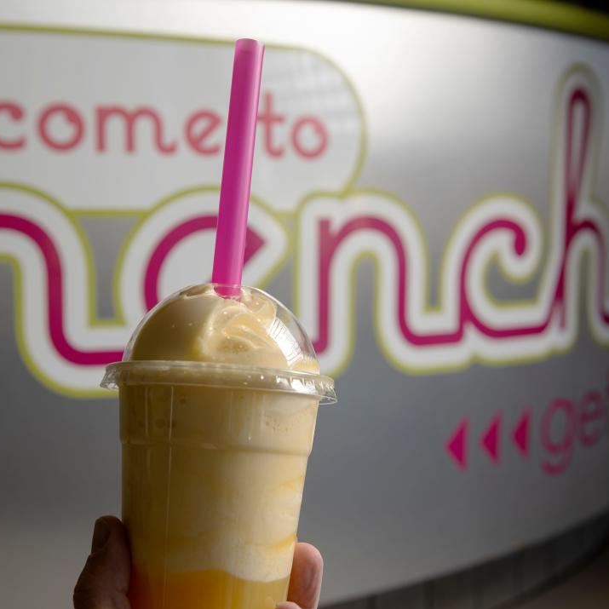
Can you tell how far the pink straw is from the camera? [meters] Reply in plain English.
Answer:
In this image, the depth of the pink straw is roughly 0.583 m.
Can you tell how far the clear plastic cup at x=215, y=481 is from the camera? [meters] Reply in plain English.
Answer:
In this image, the depth of the clear plastic cup at x=215, y=481 is roughly 0.594 m.
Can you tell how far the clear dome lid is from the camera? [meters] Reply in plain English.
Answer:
In this image, the depth of the clear dome lid is roughly 0.599 m.
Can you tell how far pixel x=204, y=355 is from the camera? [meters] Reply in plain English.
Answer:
In this image, the depth of pixel x=204, y=355 is roughly 0.596 m.
